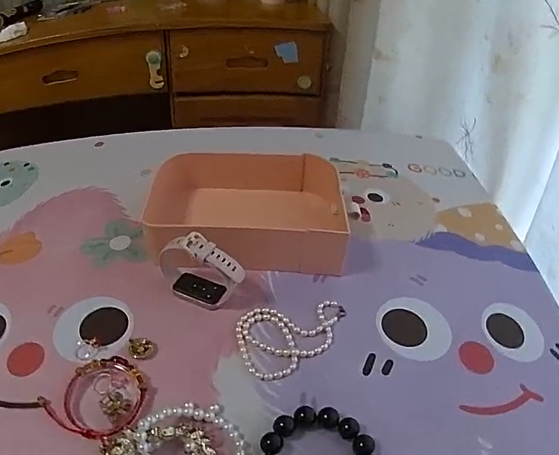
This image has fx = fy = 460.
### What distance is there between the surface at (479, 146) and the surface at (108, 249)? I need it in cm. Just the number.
47.1

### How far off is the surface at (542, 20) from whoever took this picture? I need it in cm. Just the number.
42.4

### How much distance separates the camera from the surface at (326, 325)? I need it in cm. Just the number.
35.5

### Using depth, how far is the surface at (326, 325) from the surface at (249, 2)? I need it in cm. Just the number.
101.2

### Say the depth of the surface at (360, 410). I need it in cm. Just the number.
30.2

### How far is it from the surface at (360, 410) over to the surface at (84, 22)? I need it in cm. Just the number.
105.4

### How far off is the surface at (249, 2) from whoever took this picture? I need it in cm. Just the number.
110.5

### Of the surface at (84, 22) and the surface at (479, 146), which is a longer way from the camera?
surface at (84, 22)

